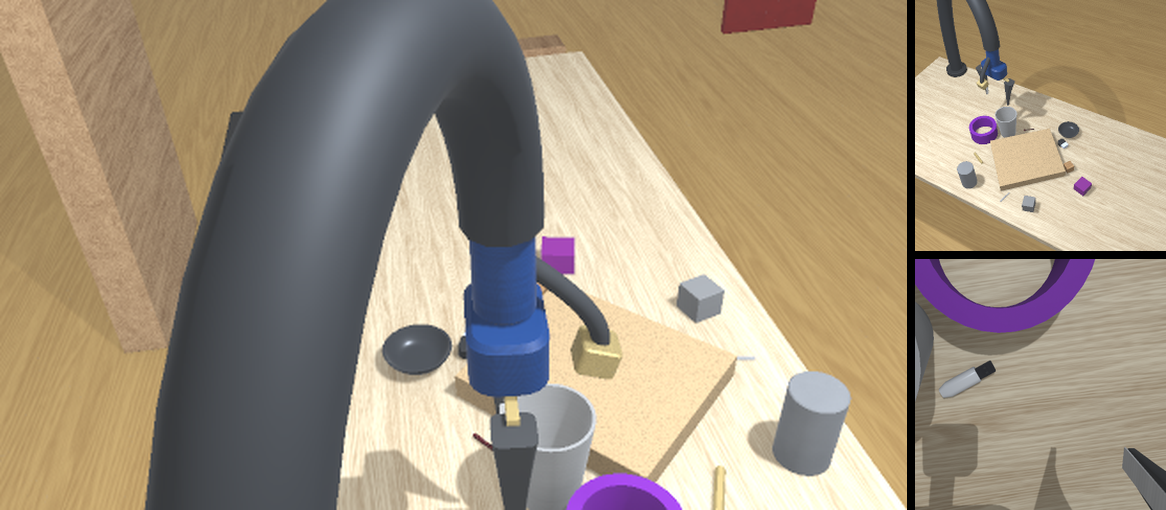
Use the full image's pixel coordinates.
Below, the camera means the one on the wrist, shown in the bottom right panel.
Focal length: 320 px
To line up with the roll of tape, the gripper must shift right.
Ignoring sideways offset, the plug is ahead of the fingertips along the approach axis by 96 millimeters.
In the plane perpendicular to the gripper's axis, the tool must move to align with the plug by 24 millimeters to the left and 10 millimeters up.
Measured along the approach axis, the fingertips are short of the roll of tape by 63 millimeters.
